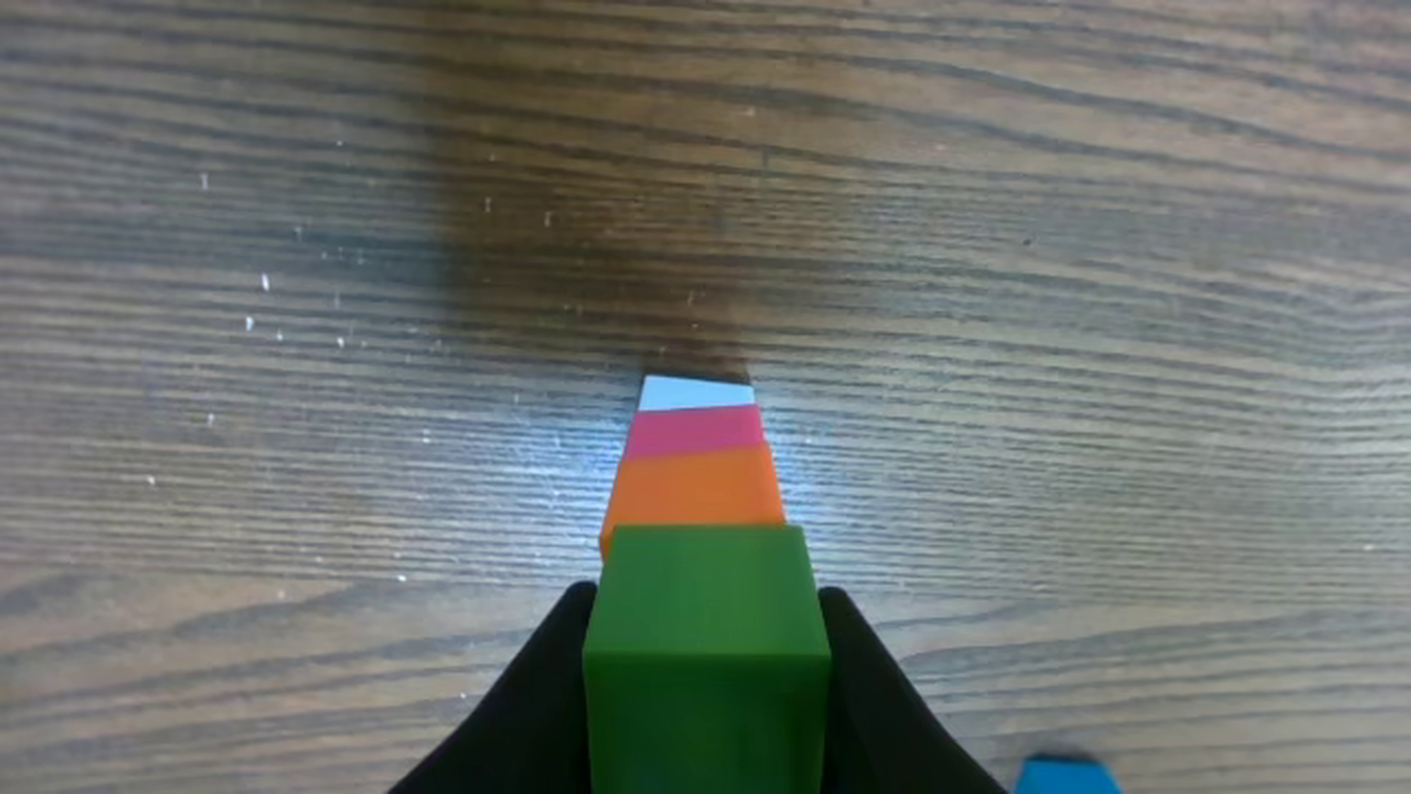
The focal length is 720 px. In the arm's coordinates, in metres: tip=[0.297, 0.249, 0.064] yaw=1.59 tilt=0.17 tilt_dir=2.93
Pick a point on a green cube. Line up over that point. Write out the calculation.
Green cube: pixel (708, 660)
Spot straight below the gripper: (704, 626)
Gap right in the picture ≈ 0.000 m
Gap up in the picture ≈ 0.015 m, ignoring height (the point only appears below the landing spot because of the viewpoint)
Picture right, in the arm's axes = (cos(yaw), sin(yaw)) = (cos(1.59), sin(1.59)) = (-0.019, 1.000)
Picture up, in the arm's axes = (-sin(yaw), cos(yaw)) = (-1.000, -0.019)
Move = gap right · picture right + gap up · picture up = 0.000 · (-0.019, 1.000) + 0.015 · (-1.000, -0.019) = (-0.015, 0.000) m
Target = tip + move = (0.297, 0.249) + (-0.015, 0.000) = (0.282, 0.249) m
Length of the move = √((-0.015)² + 0.000²) = 0.015 m
Lined up before the move (within 0.02 m)? 0.015 < 0.02, so yes
